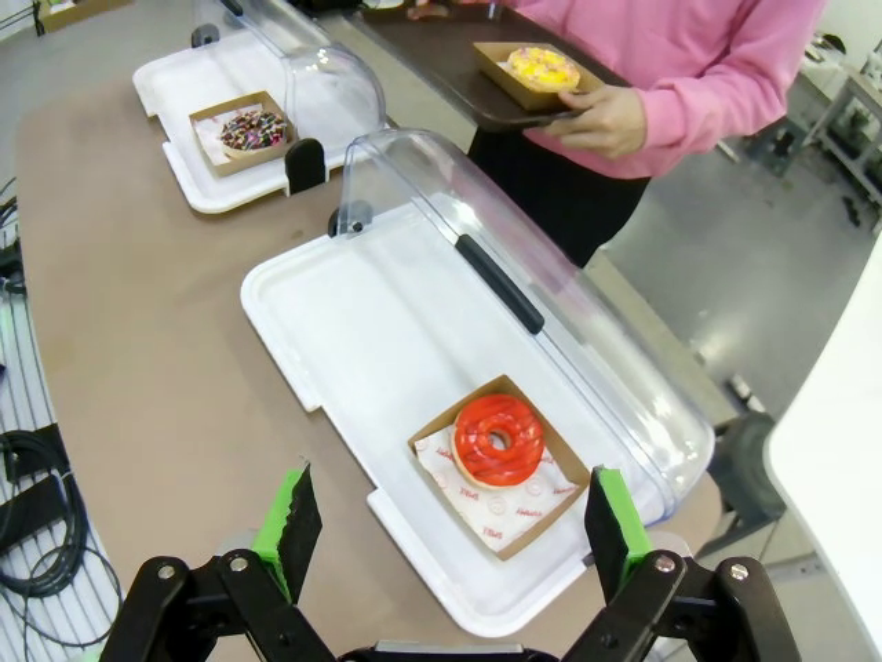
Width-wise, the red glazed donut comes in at 3.5 inches.
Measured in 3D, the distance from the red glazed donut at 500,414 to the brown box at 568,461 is 3.4 inches.
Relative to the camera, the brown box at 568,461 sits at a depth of 19.1 inches.
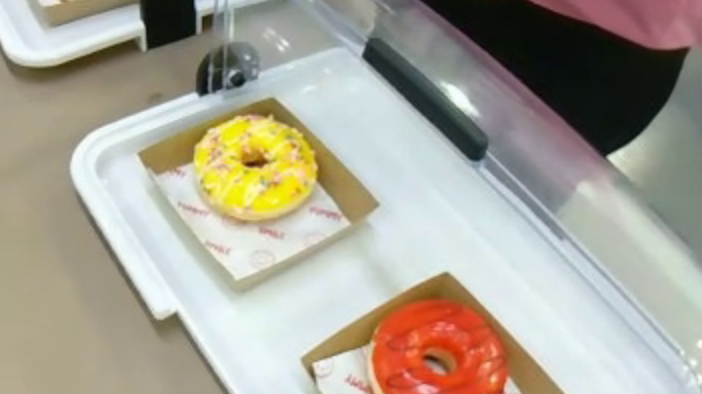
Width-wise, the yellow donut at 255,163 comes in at 3.7 inches.
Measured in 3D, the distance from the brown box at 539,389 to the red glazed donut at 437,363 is 2.8 inches.
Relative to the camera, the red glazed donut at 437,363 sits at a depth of 18.5 inches.
